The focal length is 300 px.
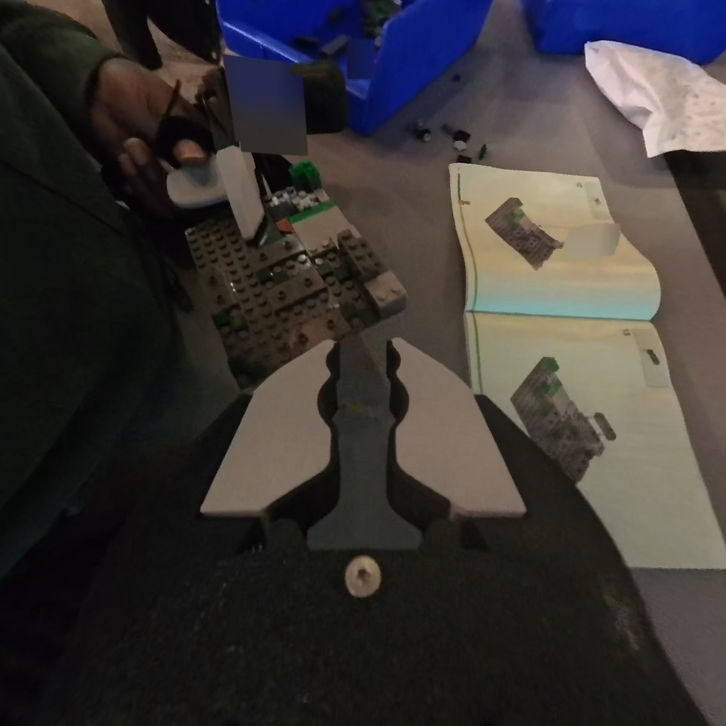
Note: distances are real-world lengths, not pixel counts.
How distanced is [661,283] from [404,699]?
415 mm

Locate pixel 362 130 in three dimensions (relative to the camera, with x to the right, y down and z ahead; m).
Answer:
(0.000, -0.262, 0.344)

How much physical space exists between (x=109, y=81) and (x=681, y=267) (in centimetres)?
51.9

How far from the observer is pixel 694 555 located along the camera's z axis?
217mm

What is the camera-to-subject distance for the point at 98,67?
20.7 cm

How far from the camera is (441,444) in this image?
78 mm

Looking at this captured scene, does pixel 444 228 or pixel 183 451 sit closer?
pixel 183 451

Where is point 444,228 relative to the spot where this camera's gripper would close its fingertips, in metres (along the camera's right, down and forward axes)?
(0.084, -0.129, 0.170)

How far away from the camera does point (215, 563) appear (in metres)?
0.055

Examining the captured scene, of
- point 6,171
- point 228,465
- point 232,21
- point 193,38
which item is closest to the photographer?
point 228,465

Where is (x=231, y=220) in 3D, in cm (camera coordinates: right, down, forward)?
(-8.7, -9.5, 20.3)

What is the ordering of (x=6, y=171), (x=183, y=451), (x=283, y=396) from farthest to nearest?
(x=183, y=451) > (x=6, y=171) > (x=283, y=396)

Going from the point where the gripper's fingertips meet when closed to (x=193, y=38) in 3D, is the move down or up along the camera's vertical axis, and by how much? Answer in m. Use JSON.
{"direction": "up", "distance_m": 0.961}

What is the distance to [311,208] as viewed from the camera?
19.5 cm

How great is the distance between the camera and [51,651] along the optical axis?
0.165 meters

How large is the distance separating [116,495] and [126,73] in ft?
0.947

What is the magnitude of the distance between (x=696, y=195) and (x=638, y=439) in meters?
0.325

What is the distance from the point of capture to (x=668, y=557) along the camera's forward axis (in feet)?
0.707

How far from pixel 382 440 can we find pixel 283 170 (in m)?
0.252

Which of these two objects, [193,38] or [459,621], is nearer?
[459,621]

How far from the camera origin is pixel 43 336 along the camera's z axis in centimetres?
15.6

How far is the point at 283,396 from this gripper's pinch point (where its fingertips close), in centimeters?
5.9

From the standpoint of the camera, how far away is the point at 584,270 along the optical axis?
278mm

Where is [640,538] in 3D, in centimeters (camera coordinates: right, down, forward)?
(19.9, 12.6, 21.9)

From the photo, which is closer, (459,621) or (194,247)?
(459,621)

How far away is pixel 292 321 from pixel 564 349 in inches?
9.40

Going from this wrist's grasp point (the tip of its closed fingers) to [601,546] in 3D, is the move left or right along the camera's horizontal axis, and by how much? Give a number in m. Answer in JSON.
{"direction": "right", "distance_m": 0.045}
